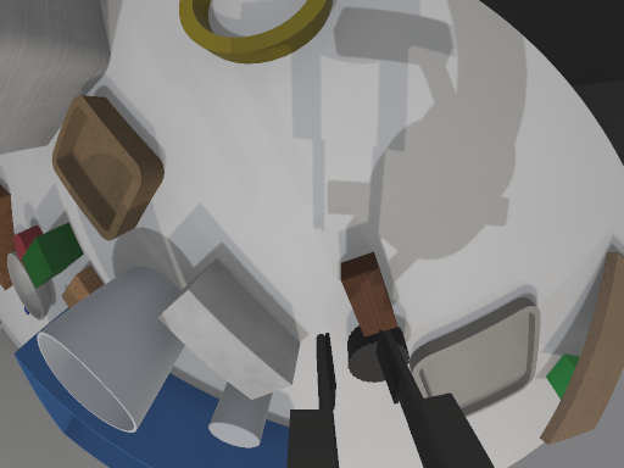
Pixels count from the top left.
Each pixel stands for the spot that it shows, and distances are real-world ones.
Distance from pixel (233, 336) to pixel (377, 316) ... 9.4 cm
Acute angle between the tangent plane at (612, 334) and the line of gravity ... 68 deg
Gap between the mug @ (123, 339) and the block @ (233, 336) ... 0.8 cm
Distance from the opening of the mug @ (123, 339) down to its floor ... 10.6 cm
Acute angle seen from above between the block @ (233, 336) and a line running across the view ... 51 deg
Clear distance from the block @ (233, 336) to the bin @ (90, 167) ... 6.7 cm
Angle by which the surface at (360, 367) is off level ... 0 deg
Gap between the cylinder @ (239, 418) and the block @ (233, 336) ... 1.5 cm
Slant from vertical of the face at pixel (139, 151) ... 0 deg
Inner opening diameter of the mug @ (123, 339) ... 9.2 cm
